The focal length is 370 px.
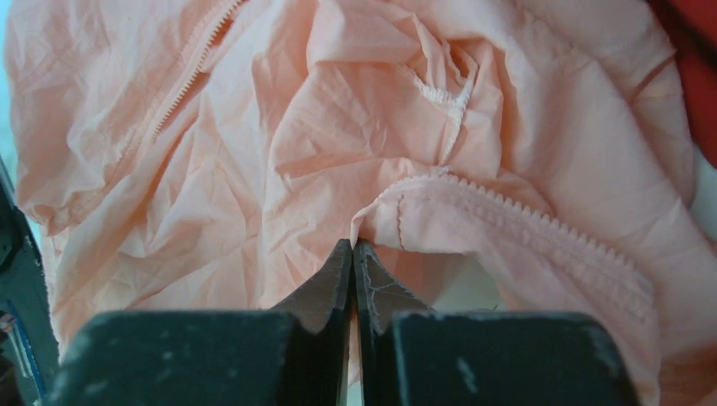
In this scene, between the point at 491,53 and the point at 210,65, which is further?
the point at 210,65

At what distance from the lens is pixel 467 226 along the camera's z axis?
0.131m

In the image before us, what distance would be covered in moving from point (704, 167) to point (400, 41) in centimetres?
14.3

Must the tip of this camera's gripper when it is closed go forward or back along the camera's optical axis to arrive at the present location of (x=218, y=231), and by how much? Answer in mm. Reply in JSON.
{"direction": "forward", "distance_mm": 101}

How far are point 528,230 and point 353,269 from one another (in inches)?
2.69

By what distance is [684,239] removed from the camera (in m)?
0.130

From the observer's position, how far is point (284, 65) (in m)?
0.168

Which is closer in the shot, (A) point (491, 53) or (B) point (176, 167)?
(A) point (491, 53)

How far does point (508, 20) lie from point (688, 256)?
108mm

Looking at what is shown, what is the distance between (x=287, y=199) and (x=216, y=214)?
0.327 feet

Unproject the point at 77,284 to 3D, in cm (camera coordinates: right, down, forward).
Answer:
(-25.6, 7.4, 33.2)

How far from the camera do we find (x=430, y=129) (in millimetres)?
160

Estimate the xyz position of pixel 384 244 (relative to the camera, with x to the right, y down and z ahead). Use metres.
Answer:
(0.010, 0.015, 0.139)

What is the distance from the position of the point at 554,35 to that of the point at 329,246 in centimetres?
12.4

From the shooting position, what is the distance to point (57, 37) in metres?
0.309

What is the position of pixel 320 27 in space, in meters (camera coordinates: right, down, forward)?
(-0.015, -0.074, 0.153)

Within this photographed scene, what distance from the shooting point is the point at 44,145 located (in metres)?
0.325

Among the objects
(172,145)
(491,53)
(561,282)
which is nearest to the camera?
(561,282)

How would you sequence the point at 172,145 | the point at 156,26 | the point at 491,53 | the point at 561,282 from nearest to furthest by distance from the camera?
the point at 561,282 → the point at 491,53 → the point at 156,26 → the point at 172,145

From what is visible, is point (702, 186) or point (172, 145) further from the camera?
point (172, 145)

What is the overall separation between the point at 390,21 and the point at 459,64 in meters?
0.035

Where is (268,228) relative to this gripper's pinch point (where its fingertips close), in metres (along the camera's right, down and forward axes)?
(-0.041, -0.005, 0.028)

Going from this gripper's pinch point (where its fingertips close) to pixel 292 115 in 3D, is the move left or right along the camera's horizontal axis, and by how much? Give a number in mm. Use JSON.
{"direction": "left", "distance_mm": 26}

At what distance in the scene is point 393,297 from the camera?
0.086 m

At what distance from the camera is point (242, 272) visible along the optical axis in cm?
24.4

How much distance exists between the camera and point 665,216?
131 mm

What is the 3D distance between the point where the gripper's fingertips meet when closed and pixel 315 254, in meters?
0.026
